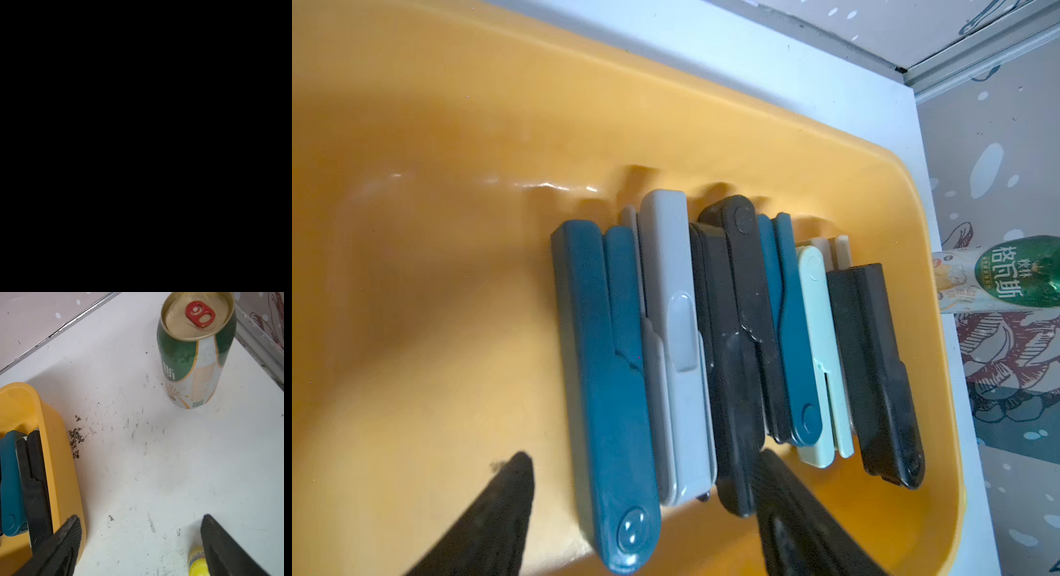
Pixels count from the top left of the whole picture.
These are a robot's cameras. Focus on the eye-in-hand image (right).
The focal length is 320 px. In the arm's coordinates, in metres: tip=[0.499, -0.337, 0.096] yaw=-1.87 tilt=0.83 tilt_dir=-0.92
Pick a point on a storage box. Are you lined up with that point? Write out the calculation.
Storage box: pixel (382, 199)
Going straight down, the gripper lands at: (583, 429)
Gap right in the image ≈ -0.077 m
Gap up in the image ≈ 0.085 m
Image right, in the arm's axes = (cos(yaw), sin(yaw)) = (cos(-1.87), sin(-1.87)) = (-0.295, -0.956)
Image up, in the arm's axes = (-sin(yaw), cos(yaw)) = (0.956, -0.295)
Move = gap right × image right + gap up × image up = -0.077 × (-0.295, -0.956) + 0.085 × (0.956, -0.295) = (0.104, 0.049) m
New position = tip + move = (0.499, -0.337) + (0.104, 0.049) = (0.603, -0.288) m
Distance to move = √(0.104² + 0.049²) = 0.115 m
Lined up (within 0.02 m)? 0.115 ≥ 0.02, so no
